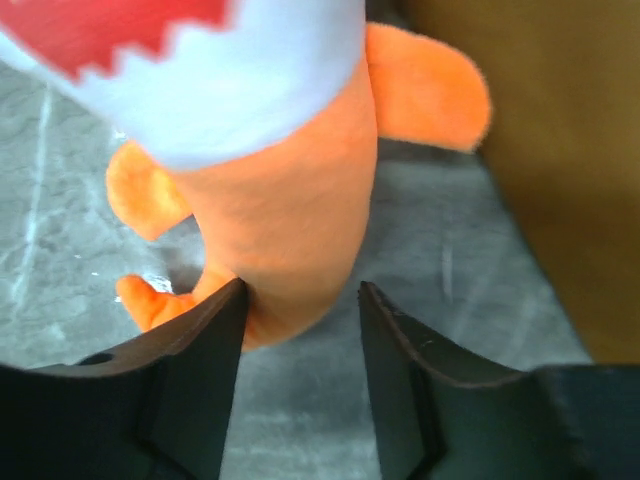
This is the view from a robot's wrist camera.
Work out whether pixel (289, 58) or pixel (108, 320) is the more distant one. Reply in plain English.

Between pixel (108, 320) and pixel (289, 58), the one that lies farther from the camera is pixel (108, 320).

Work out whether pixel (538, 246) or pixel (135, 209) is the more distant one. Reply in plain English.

Between pixel (135, 209) and pixel (538, 246), the one that lies farther from the camera is pixel (538, 246).

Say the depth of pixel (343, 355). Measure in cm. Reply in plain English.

The distance from the camera to pixel (343, 355) is 18.2 centimeters.

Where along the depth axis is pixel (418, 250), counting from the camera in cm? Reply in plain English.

From the look of it, pixel (418, 250) is 17.4 centimeters from the camera.

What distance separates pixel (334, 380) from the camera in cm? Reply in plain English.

Relative to the camera, pixel (334, 380) sits at a depth of 18.4 centimeters.

